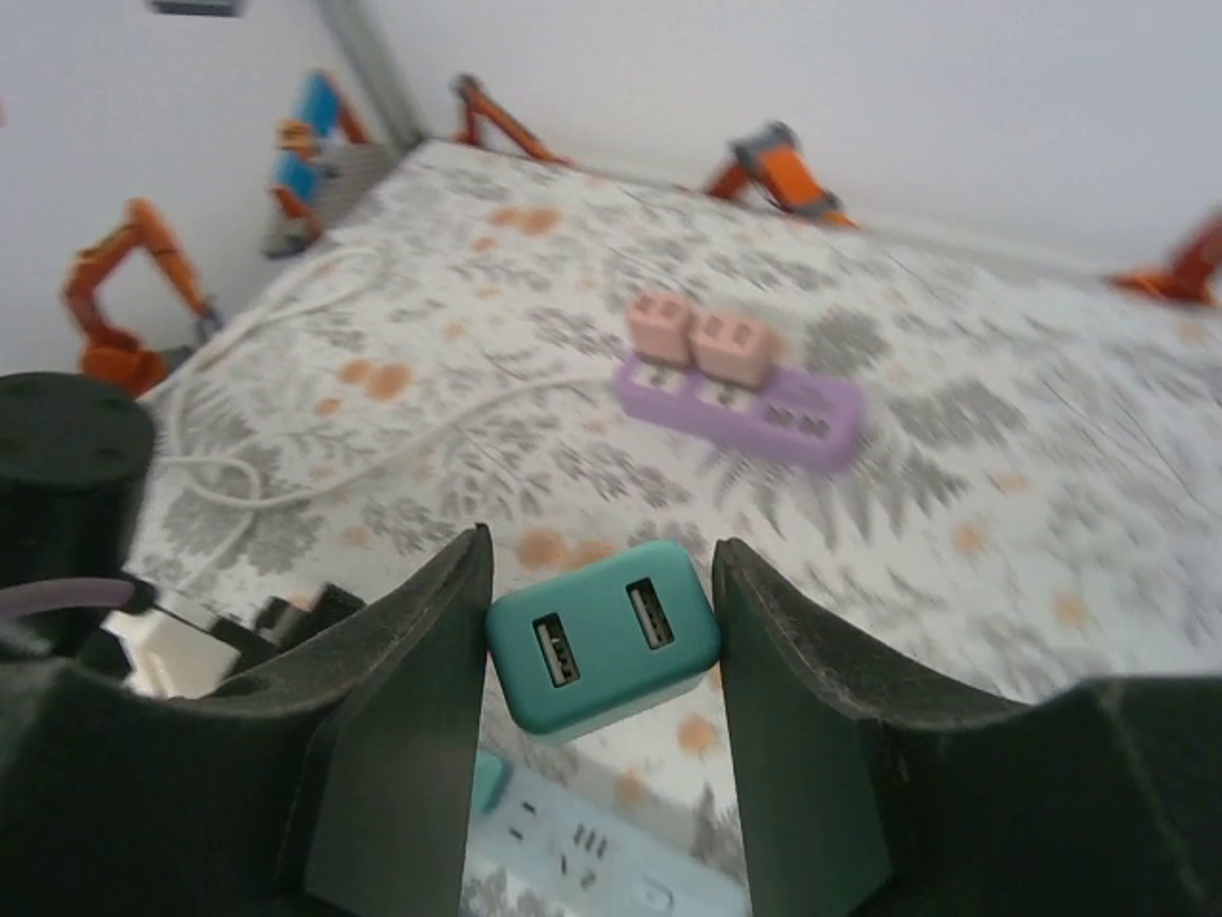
<question>If the long grey power strip stays put, does the twin teal plug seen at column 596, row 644 need a nudge closer to the camera or farther from the camera to meet it?</question>
<answer>farther</answer>
<question>If the robot picked up the twin teal plug, which way would it have to carry it in the image to reach the long grey power strip, down or up?</question>
<answer>down</answer>
<question>Is the measured width of the twin teal plug below 6 cm? Write 1 for yes and 0 for no.</question>
<answer>1</answer>
